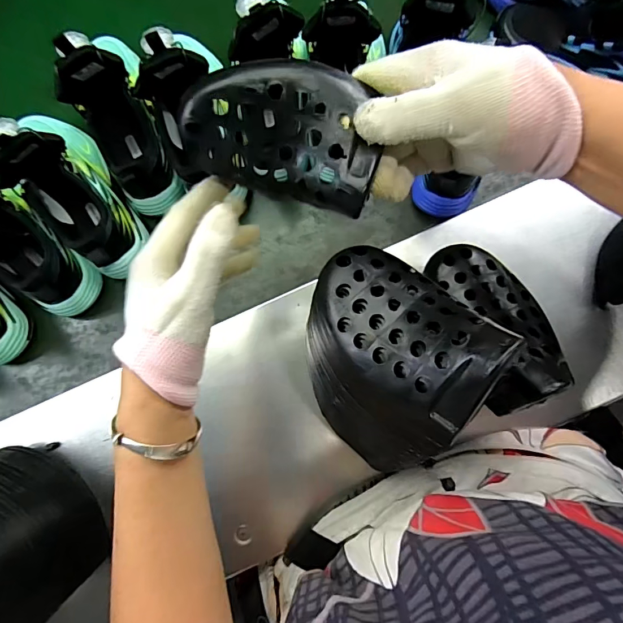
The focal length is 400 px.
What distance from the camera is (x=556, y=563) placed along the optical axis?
7.33 inches

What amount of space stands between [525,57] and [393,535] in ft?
0.947

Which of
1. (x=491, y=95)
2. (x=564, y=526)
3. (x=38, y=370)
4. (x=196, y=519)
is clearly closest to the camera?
(x=491, y=95)

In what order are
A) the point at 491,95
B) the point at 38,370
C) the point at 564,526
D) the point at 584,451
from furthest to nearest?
the point at 38,370 → the point at 584,451 → the point at 564,526 → the point at 491,95

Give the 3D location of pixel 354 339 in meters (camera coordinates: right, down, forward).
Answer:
(0.026, 0.017, 0.242)

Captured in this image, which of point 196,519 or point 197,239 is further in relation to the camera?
point 196,519

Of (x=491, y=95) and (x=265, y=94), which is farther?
(x=265, y=94)

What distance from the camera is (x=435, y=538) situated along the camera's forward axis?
24.1 cm

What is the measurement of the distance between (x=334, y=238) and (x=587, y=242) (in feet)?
0.879

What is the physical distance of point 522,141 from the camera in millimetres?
212

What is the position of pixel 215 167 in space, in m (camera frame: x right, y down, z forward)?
(-0.065, -0.097, 0.270)

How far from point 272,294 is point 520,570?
0.335 meters

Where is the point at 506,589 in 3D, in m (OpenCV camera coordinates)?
(0.090, 0.129, 0.186)

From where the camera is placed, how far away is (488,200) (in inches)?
17.74

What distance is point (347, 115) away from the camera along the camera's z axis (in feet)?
0.764

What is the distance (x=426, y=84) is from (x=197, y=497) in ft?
0.972

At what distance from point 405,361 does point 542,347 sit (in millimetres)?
115

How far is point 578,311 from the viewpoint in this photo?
41.6cm

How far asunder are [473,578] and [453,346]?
11.8cm

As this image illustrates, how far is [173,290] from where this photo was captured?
0.238 meters

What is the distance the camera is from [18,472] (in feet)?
1.218

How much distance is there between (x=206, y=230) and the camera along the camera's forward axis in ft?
0.792

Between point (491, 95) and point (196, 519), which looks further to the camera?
point (196, 519)
